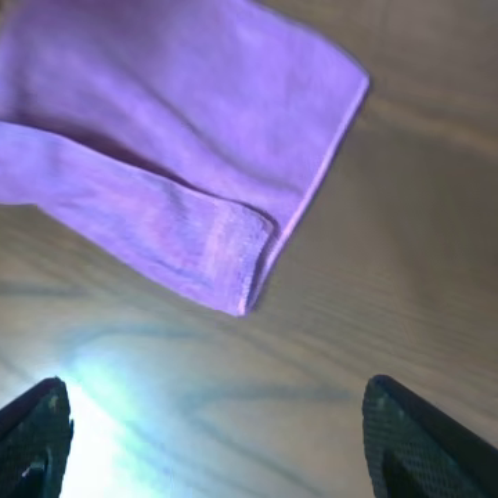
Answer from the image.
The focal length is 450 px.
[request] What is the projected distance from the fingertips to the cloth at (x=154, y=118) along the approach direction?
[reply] 27.7 centimeters
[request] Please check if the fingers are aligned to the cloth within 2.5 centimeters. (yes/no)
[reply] no
